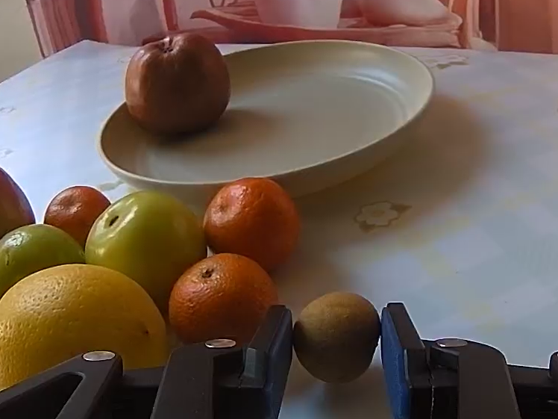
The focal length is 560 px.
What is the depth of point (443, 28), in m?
0.539
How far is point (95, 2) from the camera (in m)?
0.710
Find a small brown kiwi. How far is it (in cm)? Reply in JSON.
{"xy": [337, 346], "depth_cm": 13.4}
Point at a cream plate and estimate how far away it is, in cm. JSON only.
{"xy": [332, 107], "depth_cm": 34.1}
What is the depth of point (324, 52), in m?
0.386
